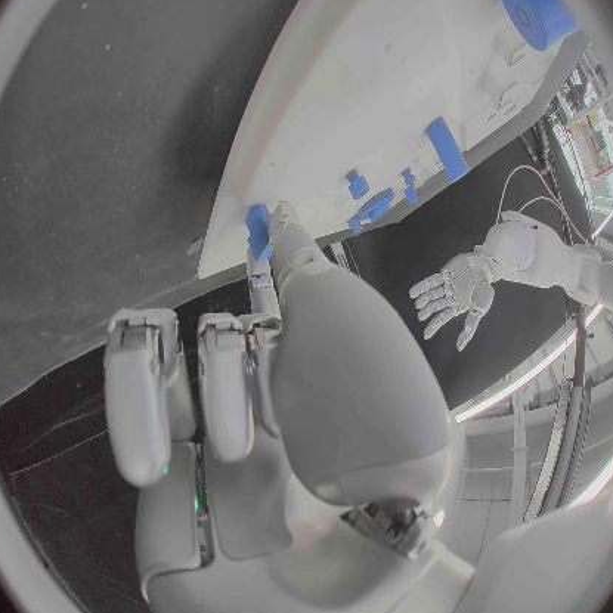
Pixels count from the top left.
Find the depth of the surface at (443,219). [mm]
836 millimeters

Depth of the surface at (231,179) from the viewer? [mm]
87 millimeters

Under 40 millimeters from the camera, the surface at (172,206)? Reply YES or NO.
NO

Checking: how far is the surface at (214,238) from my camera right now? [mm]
134 millimeters

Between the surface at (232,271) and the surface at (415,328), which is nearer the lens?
the surface at (232,271)

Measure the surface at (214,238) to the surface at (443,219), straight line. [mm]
1088 millimeters

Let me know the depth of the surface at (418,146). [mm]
134 millimeters

